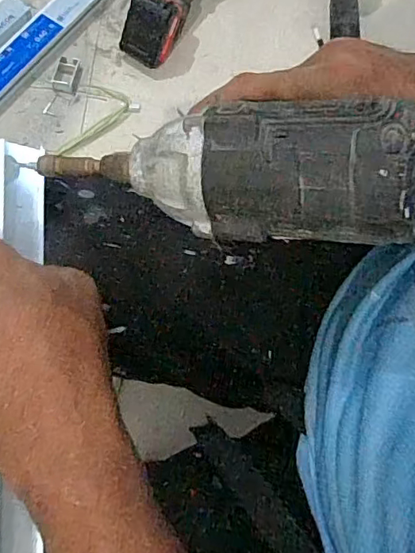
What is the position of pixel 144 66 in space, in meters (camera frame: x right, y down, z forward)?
(-0.111, -0.368, 0.854)

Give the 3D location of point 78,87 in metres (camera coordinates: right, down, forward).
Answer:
(-0.221, -0.326, 0.830)

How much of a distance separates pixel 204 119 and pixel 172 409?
1.121ft

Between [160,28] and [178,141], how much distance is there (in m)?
0.679

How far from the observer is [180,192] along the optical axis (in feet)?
0.755

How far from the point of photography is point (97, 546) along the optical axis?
0.238m

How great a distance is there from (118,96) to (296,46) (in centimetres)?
35.2

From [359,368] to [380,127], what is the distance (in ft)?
0.533

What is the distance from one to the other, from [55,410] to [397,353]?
0.174 m

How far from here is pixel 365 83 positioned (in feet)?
0.768

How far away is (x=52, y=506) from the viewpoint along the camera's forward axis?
0.241 m

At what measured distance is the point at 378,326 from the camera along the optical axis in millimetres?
311

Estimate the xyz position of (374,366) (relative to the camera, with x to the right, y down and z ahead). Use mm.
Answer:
(87, 44, 309)

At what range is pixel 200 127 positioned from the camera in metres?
0.218

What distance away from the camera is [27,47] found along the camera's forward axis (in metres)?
0.804

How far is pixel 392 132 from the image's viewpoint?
0.649ft

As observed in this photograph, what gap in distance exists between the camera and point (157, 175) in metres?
0.236
